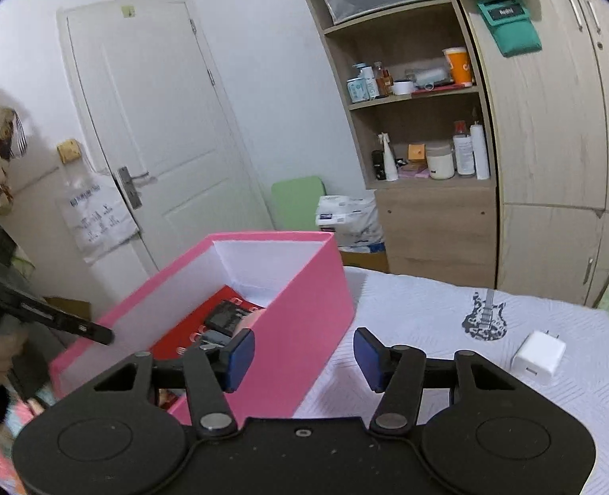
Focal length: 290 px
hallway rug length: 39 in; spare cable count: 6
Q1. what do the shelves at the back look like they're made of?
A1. wood or wood-look board

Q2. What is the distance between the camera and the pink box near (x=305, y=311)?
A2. About 25.4 cm

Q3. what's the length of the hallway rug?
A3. 39 in

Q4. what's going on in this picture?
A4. a black gripper is held over a bed or table with a white cover, next to an open pink box with a few things inside, in a room with a white door and wooden cabinets.

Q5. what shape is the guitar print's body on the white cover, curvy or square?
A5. curvy, like a guitar

